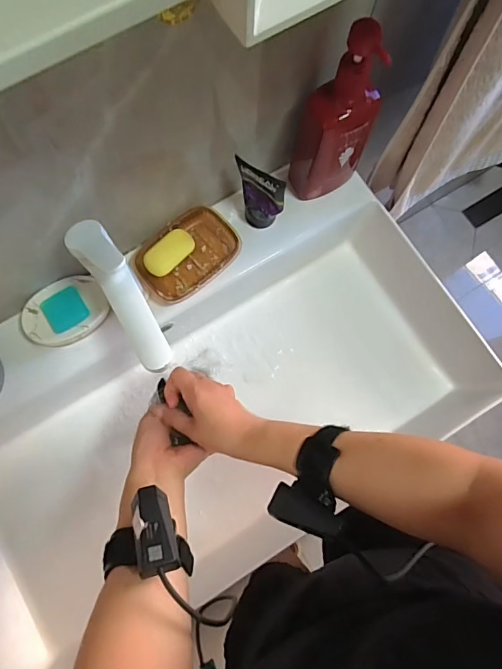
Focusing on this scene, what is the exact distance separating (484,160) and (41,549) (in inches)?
41.28

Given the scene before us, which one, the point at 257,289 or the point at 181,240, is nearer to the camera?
the point at 181,240

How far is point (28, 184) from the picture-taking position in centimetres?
43.2

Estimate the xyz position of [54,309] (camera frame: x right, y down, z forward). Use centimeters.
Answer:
(-27.1, -3.4, 60.1)

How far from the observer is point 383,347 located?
737mm

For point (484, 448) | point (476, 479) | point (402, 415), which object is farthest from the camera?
point (484, 448)

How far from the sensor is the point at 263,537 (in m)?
0.61

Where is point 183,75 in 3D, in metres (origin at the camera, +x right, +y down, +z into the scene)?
(-0.065, -0.250, 0.421)

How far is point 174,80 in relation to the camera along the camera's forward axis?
420 millimetres

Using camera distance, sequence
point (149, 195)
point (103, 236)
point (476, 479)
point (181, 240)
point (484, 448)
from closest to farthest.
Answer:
point (476, 479) → point (103, 236) → point (149, 195) → point (181, 240) → point (484, 448)

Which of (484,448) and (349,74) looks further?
(484,448)

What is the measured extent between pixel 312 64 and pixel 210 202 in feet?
0.75

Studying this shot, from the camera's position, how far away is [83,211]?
0.51 meters

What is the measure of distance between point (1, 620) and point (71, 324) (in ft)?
1.35

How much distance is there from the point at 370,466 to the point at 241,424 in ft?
0.47

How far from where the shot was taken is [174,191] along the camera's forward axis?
583mm

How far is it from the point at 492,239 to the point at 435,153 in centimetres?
119.7

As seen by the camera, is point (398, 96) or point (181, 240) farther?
point (398, 96)

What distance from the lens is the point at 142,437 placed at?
19.76 inches

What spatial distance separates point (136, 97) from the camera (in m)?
0.41

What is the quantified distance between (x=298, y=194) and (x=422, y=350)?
1.067 ft

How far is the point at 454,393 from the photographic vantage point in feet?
2.32

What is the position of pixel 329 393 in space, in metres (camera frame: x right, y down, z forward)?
(0.132, 0.099, 0.736)
